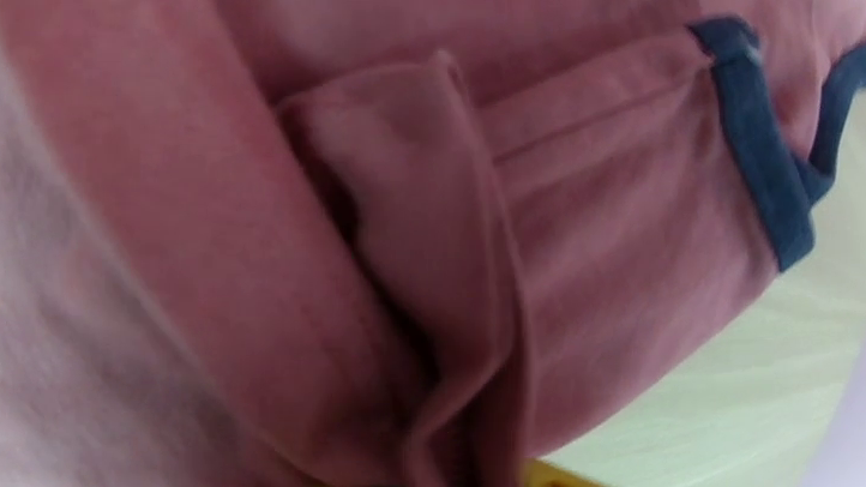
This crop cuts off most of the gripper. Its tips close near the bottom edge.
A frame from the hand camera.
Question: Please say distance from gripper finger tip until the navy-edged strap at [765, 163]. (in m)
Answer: 0.101 m away.

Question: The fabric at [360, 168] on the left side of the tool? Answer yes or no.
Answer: yes

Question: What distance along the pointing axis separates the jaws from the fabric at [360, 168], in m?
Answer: 0.012 m from the fingertips.

